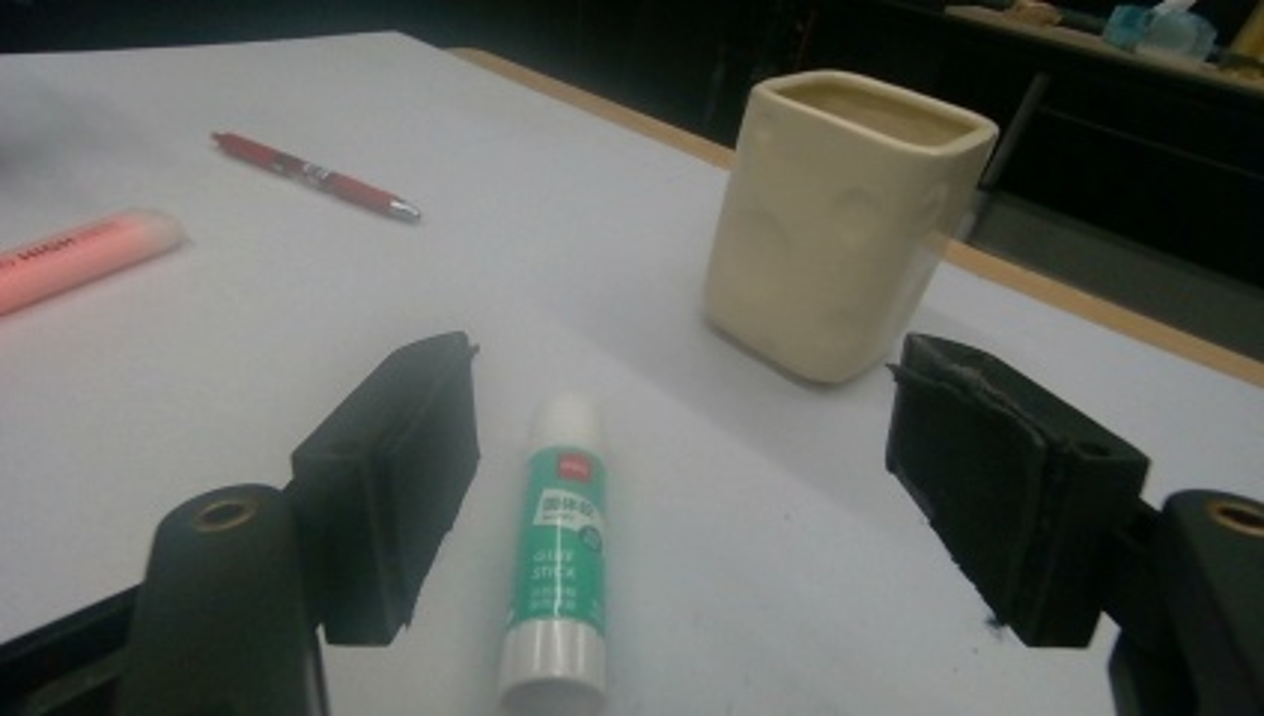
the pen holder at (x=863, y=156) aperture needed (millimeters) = 90
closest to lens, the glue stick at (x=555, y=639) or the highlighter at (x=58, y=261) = glue stick
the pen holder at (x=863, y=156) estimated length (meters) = 0.133
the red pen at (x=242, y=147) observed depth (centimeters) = 37.0
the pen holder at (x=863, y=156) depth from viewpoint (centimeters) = 22.4
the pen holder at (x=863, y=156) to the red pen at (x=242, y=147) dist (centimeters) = 34.1
